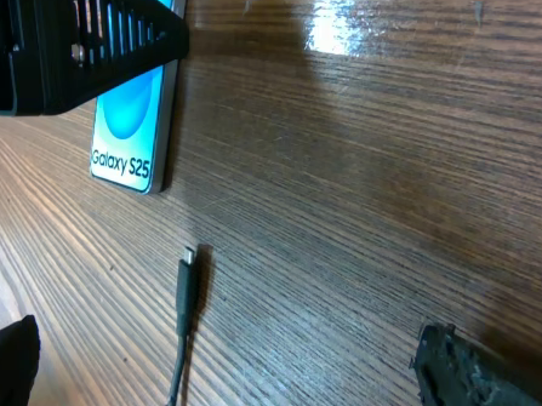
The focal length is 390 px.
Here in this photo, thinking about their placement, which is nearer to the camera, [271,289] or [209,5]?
[271,289]

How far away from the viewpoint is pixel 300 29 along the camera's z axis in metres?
0.141

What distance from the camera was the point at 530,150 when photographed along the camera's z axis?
10.1 cm

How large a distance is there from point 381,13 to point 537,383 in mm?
108

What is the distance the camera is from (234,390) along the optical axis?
161mm

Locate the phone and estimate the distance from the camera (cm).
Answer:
(130, 115), 19.4 cm

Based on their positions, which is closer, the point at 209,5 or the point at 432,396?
the point at 432,396

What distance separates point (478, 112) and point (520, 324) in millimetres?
54

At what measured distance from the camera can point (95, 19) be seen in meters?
0.139

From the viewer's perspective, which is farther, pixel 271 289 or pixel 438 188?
pixel 271 289

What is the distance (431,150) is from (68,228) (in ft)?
0.776

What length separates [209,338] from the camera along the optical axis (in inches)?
6.72

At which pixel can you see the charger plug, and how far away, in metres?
[188, 284], 0.170 metres

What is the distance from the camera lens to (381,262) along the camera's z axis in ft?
0.406

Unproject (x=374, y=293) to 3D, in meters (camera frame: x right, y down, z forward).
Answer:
(0.031, 0.028, 0.125)

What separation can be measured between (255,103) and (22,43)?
0.269ft

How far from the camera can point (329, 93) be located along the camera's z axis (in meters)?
0.134

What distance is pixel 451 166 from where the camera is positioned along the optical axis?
11.2 cm

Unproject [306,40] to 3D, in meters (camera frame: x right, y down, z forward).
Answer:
(0.012, -0.057, 0.140)
